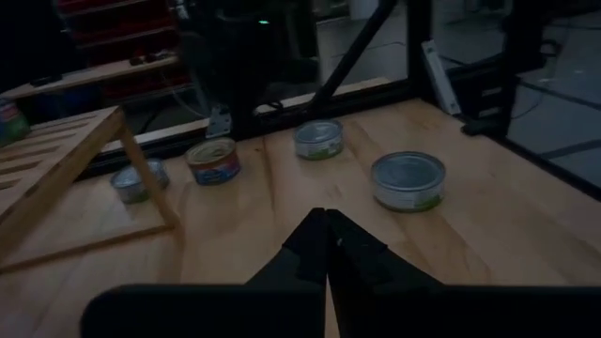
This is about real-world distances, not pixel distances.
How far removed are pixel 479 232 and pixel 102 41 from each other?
384.7cm

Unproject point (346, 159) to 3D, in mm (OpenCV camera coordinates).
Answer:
(69, -20, 474)

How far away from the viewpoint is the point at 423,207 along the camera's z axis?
1.123ft

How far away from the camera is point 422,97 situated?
2.021ft

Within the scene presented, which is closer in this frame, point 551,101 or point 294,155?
point 294,155

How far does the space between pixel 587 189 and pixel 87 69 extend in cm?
388.6

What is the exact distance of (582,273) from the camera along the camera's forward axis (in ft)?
0.815

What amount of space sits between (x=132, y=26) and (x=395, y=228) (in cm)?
366.5

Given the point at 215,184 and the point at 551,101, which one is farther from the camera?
the point at 551,101

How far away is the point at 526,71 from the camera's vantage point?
640 mm

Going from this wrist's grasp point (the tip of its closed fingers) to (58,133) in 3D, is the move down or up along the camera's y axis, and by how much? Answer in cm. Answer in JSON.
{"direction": "up", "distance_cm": 5.5}

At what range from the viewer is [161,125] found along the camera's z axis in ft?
10.367

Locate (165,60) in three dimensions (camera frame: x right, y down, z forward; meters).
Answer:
(-1.276, -1.037, 2.814)

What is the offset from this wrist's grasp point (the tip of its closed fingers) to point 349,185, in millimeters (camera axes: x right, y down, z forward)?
(54, -1, 305)

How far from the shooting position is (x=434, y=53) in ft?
1.860

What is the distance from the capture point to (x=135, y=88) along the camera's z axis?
3.271 metres

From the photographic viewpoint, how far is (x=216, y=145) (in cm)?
50.7

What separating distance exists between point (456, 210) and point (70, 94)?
3.637 meters

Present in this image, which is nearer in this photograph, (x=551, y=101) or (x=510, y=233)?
(x=510, y=233)

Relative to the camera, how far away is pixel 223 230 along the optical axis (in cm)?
38.4

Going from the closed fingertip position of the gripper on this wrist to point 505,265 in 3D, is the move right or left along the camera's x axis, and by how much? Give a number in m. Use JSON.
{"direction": "right", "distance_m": 0.171}

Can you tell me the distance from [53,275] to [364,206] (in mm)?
390

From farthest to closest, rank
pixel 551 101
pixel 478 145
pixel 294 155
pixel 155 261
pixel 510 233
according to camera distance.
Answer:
pixel 551 101 > pixel 294 155 > pixel 478 145 > pixel 155 261 > pixel 510 233

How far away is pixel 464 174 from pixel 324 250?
374 millimetres

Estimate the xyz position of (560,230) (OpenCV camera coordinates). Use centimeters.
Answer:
(24.7, 5.6, 28.8)

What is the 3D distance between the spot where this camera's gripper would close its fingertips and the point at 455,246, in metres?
0.239

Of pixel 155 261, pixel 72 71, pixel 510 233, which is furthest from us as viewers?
pixel 72 71
